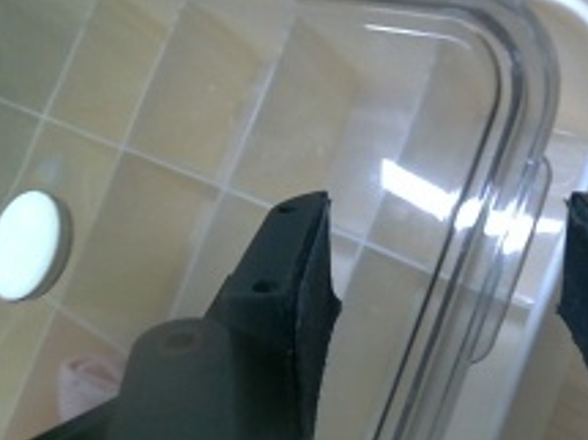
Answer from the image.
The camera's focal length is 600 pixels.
| point (x=370, y=225) distance from viewpoint | 17.2 centimetres. |
| distance from camera to point (x=233, y=36) | 24.8 centimetres. |
| sensor-to-point (x=201, y=116) distance | 25.0 centimetres. |
| camera range to point (x=91, y=129) | 27.3 centimetres. |
| point (x=36, y=176) camera distance | 27.7 centimetres. |
| point (x=332, y=173) distance from viewpoint | 22.6 centimetres. |
| Euclidean distance point (x=91, y=129) to point (x=72, y=97) | 1.7 centimetres. |
